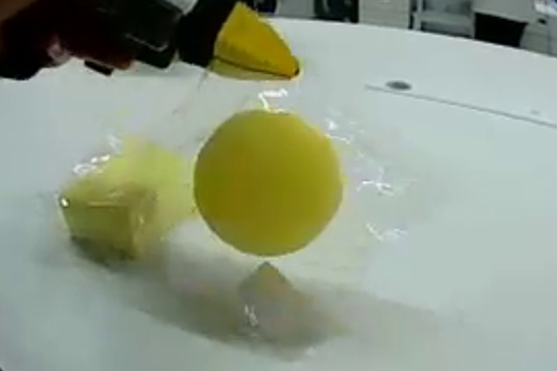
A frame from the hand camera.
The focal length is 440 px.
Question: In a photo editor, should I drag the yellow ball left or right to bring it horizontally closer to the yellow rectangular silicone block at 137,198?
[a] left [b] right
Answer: [a] left

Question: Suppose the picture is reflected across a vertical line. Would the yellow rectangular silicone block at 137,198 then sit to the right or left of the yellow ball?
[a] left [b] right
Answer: [b] right

